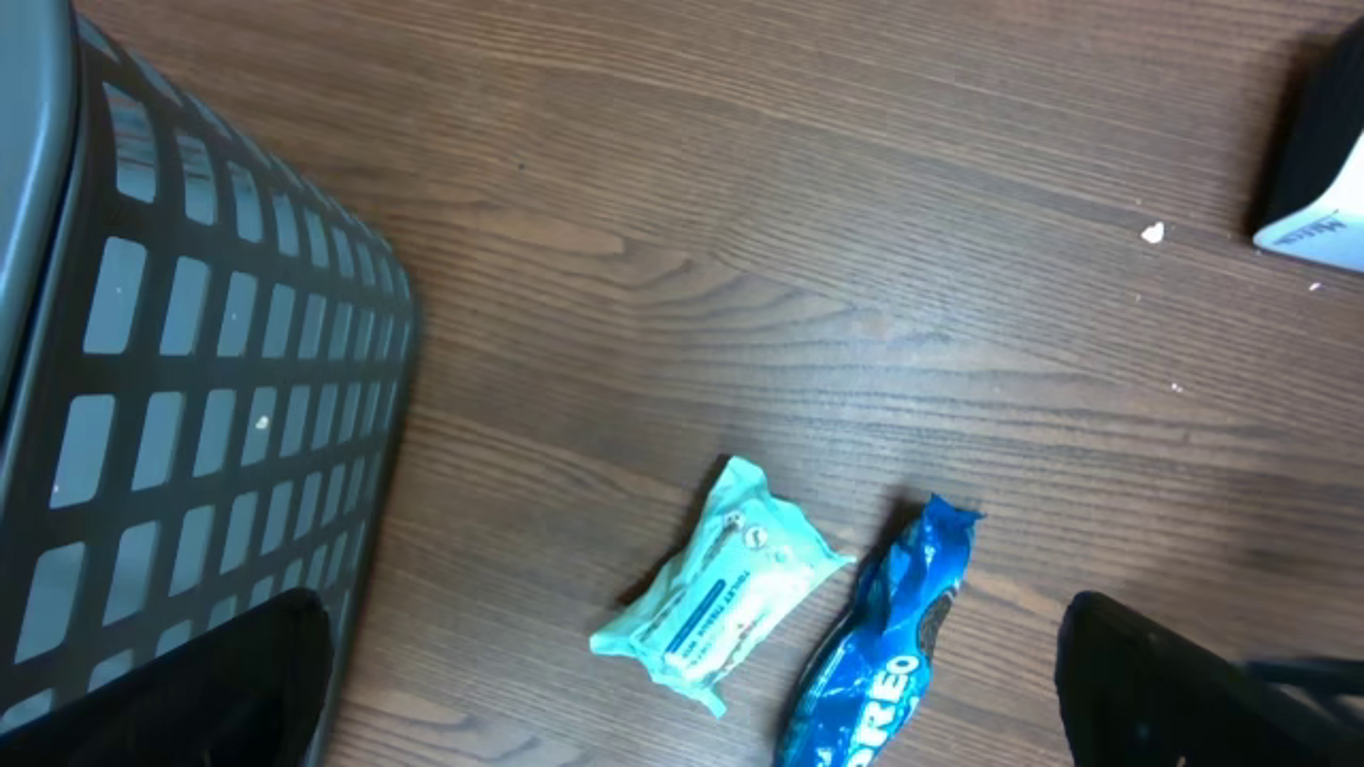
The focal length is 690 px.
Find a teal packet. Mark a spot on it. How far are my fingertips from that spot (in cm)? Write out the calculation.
Where the fingertips would meet: at (679, 630), depth ≈ 9.5 cm
Teal packet: at (755, 561), depth ≈ 35.6 cm
Ahead = object depth - fingertip depth = 35.6 - 9.5 = 26.1 cm
Right of the fingertips ≈ 3.7 cm
Down from the fingertips ≈ 5.7 cm
Distance = √(ahead² + right² + down²) = √(26.1² + 3.7² + 5.7²) = 27.0 cm
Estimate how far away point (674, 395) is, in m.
0.391
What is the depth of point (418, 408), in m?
0.396
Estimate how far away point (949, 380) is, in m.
0.385
